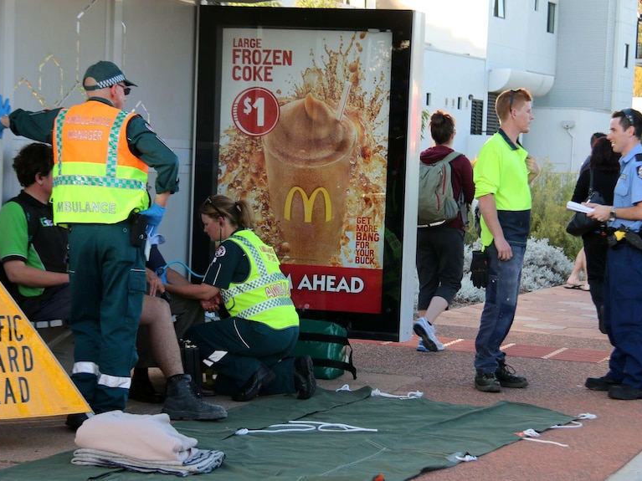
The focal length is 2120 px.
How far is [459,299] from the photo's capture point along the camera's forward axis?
2621cm

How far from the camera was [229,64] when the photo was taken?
16.2 meters

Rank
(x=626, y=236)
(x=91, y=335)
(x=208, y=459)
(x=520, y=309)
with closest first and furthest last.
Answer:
(x=208, y=459) → (x=91, y=335) → (x=626, y=236) → (x=520, y=309)

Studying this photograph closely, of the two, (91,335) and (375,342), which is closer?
(91,335)

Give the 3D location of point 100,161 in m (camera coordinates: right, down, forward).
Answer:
(-1.16, -0.41, 11.09)

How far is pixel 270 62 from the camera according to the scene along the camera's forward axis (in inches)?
633

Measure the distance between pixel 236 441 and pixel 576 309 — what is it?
14.1m

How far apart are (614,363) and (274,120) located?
3315 mm

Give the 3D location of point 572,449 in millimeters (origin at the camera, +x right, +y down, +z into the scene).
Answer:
(1336, 1114, 11266)

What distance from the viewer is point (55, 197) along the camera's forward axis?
36.9 ft

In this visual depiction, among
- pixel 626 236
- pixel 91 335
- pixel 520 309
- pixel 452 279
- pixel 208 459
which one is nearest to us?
pixel 208 459

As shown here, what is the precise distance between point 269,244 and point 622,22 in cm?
6369

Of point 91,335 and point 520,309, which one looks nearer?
point 91,335

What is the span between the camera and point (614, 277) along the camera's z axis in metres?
14.4

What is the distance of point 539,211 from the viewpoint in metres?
36.7

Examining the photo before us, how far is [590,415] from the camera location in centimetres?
1302

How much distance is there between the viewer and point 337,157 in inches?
628

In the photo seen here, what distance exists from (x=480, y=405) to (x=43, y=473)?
475 centimetres

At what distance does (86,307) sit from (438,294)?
6649mm

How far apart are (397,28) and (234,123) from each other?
1639mm

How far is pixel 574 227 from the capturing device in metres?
15.3

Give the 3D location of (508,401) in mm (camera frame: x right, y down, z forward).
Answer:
(1218, 1044, 13750)

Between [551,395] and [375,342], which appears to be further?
[375,342]
